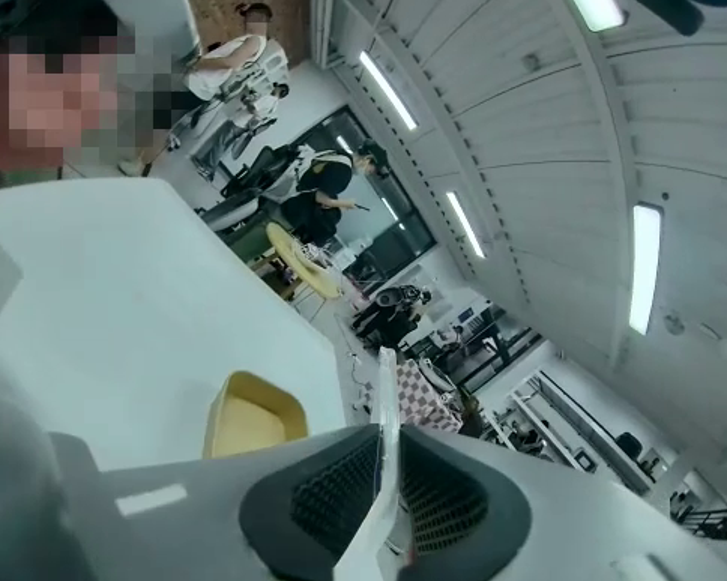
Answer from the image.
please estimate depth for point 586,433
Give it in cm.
approx. 161.7 centimeters
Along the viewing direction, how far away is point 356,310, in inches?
approx. 190.2 inches
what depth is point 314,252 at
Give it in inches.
approx. 54.9 inches
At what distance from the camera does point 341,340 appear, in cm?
approx. 332.1 centimeters
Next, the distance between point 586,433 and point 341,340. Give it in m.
approx. 3.577 meters
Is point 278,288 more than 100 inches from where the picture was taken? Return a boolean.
false
